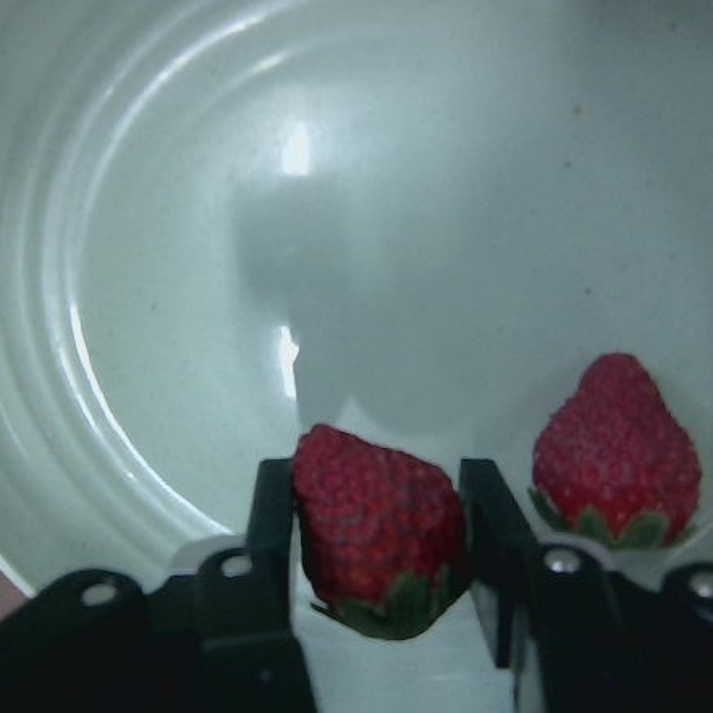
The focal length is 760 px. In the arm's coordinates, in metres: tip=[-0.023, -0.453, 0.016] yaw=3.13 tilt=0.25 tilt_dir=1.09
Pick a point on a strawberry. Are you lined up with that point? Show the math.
Strawberry: at (380, 524)
Going straight down, the gripper lands at: (379, 505)
Offset right in the image ≈ 0.002 m
Offset up in the image ≈ 0.015 m (measured parallel to the ground, though from here the point appears below the landing spot)
Image right, in the arm's axes = (cos(yaw), sin(yaw)) = (cos(3.13), sin(3.13)) = (-1.000, 0.012)
Image up, in the arm's axes = (-sin(yaw), cos(yaw)) = (-0.012, -1.000)
Move = offset right × image right + offset up × image up = 0.002 × (-1.000, 0.012) + 0.015 × (-0.012, -1.000) = (-0.002, -0.015) m
Goal = tip + move = (-0.023, -0.453) + (-0.002, -0.015) = (-0.025, -0.468) m
Distance to move = √((-0.002)² + (-0.015)²) = 0.015 m
Lined up (within 0.02 m)? 0.015 < 0.02, so yes
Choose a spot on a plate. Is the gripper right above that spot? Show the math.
Plate: at (393, 244)
Going straight down, the gripper lands at: (379, 505)
Offset right in the image ≈ 0.002 m
Offset up in the image ≈ 0.054 m
Image right, in the arm's axes = (cos(yaw), sin(yaw)) = (cos(3.13), sin(3.13)) = (-1.000, 0.012)
Image up, in the arm's axes = (-sin(yaw), cos(yaw)) = (-0.012, -1.000)
Move = offset right × image right + offset up × image up = 0.002 × (-1.000, 0.012) + 0.054 × (-0.012, -1.000) = (-0.003, -0.054) m
Goal = tip + move = (-0.023, -0.453) + (-0.003, -0.054) = (-0.026, -0.507) m
Distance to move = √((-0.003)² + (-0.054)²) = 0.054 m
Lined up (within 0.02 m)? 0.054 ≥ 0.02, so no
